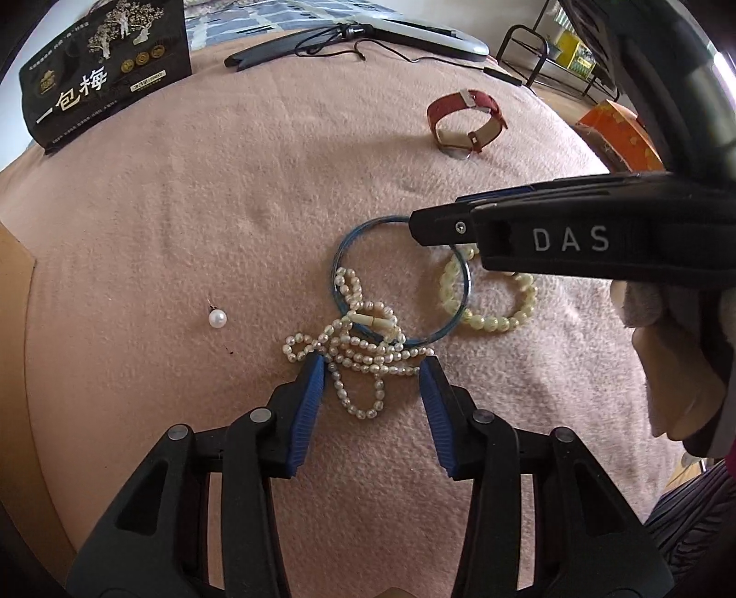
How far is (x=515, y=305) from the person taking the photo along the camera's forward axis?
0.146 meters

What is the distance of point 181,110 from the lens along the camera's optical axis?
0.594ft

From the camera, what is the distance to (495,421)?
0.227 ft

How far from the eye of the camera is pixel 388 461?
105 mm

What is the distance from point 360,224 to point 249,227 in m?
0.061

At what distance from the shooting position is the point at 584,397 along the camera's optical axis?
130 millimetres

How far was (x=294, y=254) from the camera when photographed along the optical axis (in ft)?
0.450

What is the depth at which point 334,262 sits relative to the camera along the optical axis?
0.138m

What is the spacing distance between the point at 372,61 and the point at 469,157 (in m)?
0.196

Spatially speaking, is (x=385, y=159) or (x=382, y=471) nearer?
(x=382, y=471)

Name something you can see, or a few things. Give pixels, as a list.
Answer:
- cardboard box [11, 244]

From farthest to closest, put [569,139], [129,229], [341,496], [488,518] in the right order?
[569,139], [129,229], [341,496], [488,518]

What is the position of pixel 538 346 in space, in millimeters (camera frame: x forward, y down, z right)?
(138, 32, 97)

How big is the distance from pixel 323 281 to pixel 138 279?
106 mm

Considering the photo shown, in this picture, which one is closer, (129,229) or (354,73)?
(129,229)

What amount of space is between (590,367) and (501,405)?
8.2cm

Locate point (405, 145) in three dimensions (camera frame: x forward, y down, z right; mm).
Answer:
(187, -105, 26)

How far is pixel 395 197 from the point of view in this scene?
0.163 meters
